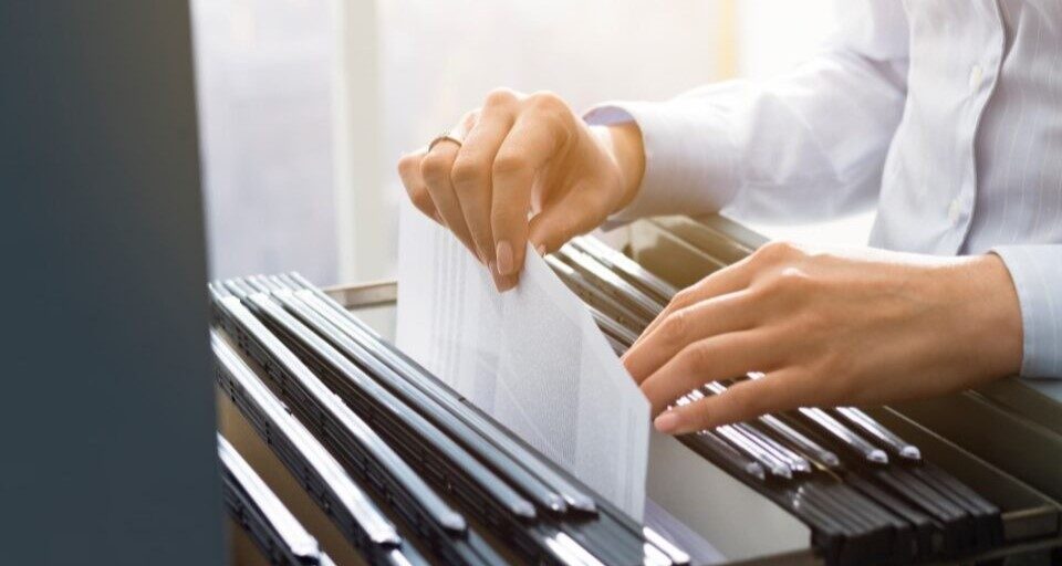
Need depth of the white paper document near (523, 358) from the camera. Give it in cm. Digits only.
113.3

